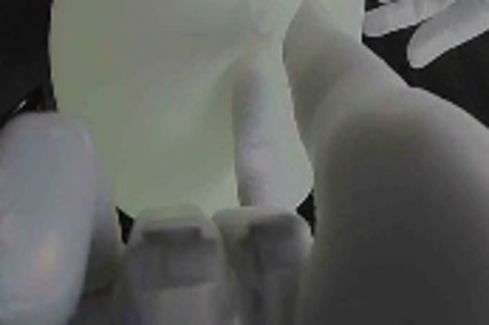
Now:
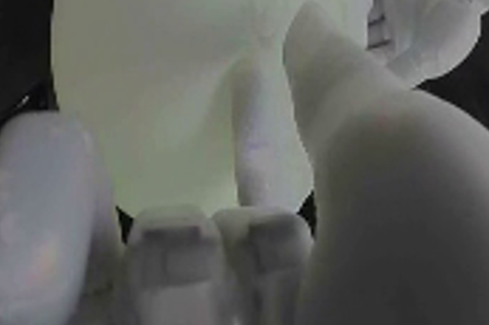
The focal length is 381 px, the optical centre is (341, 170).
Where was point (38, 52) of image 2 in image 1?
[34, 57]
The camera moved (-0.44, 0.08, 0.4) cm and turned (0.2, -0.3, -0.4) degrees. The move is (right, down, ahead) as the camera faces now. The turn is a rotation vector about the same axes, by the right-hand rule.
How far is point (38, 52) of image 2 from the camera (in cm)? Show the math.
In image 1: (34, 57)
Lens distortion: too large to triangulate
Depth by eye ≈ 16.4 cm
